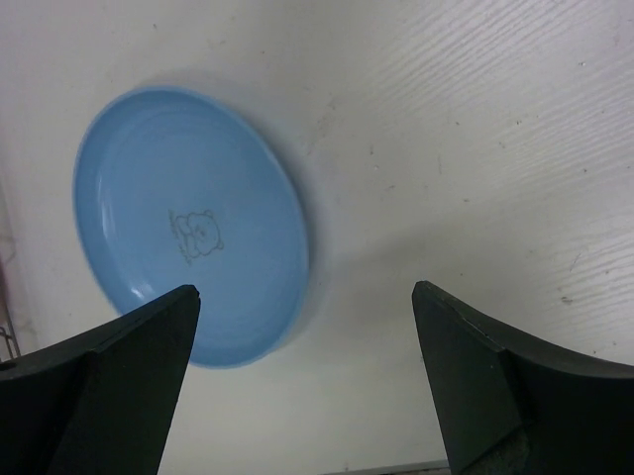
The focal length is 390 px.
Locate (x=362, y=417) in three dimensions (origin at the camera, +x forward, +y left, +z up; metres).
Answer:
(0.278, -0.031, -0.126)

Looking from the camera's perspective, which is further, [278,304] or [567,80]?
[278,304]

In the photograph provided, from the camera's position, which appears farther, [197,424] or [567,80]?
[197,424]

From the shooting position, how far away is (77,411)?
0.246ft

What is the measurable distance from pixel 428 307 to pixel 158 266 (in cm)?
23.0

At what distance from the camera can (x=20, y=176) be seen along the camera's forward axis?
36.0 cm

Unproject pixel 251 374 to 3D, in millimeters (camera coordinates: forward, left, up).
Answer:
(310, 54, -107)

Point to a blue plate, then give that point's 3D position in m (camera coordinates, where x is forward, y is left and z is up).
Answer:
(189, 228), at (0.278, 0.092, 0.009)

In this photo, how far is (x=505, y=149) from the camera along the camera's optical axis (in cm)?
19.4

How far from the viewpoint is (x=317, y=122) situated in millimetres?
230

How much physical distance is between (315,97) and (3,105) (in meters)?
0.302

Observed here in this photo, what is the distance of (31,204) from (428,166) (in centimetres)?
36.6

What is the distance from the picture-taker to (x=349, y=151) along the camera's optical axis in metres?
0.226

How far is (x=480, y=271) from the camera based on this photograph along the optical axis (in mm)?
215

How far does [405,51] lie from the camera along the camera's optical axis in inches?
7.88

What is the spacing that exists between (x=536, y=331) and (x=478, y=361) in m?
0.151

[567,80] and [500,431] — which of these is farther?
[567,80]

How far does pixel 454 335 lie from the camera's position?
105mm
